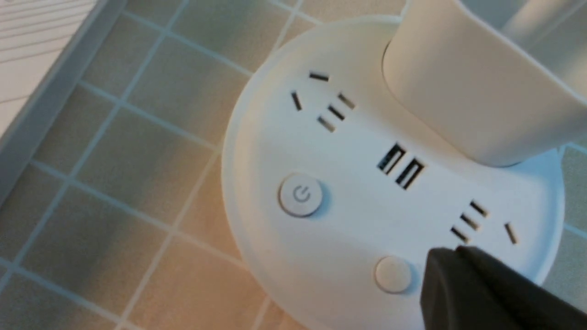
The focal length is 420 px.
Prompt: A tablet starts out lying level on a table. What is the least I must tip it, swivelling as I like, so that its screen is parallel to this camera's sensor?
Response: 15°.

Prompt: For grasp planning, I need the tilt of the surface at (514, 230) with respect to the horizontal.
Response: 0°.

